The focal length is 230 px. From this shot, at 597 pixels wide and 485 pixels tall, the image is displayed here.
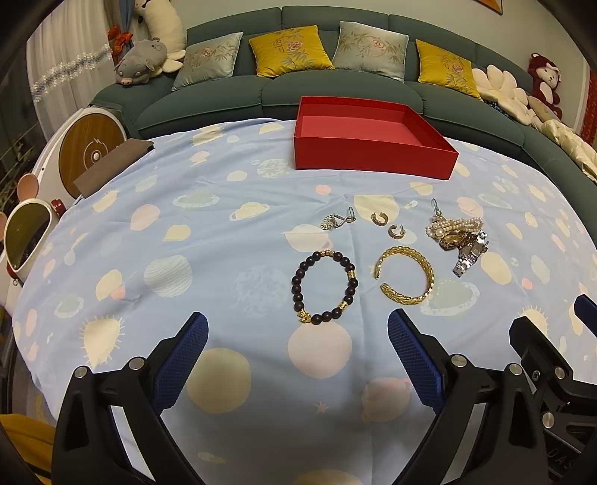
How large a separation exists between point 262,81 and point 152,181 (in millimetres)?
895

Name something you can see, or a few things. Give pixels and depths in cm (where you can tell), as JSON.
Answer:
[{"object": "blue patterned cloth", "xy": [186, 231], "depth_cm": 23.9}, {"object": "dark bead bracelet", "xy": [325, 287]}, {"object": "brown pouch", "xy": [111, 167], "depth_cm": 36.7}, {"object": "silver drop earring", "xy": [337, 221], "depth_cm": 24.2}, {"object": "gold cuff bangle", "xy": [405, 275]}, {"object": "empty red box", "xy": [373, 137]}]

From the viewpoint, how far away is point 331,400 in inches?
5.28

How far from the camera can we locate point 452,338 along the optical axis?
15.3 cm

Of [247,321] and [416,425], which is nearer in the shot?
[416,425]

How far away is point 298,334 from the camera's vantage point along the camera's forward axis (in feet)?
0.550

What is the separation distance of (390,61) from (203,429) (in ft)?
4.919

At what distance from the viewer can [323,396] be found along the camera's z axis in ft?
0.447

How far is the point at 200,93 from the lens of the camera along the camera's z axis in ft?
2.783

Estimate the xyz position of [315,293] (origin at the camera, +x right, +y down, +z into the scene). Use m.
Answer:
(0.013, 0.035, 0.190)

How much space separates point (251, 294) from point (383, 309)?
0.110m

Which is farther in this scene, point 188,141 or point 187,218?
point 188,141

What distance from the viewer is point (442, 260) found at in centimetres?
20.3

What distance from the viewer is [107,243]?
9.33 inches

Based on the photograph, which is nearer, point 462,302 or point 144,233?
point 462,302

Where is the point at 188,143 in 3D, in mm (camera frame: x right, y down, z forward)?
(-224, -217, 391)

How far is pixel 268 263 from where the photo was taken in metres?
0.210

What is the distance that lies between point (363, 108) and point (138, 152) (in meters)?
0.517
